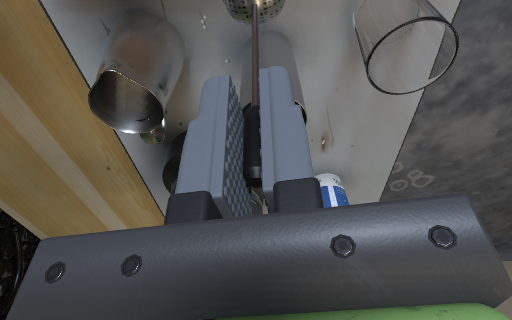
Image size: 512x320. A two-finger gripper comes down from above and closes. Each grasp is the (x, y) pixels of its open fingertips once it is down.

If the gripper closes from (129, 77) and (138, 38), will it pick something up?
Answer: Yes

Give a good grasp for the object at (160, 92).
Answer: [[95, 50], [181, 84]]

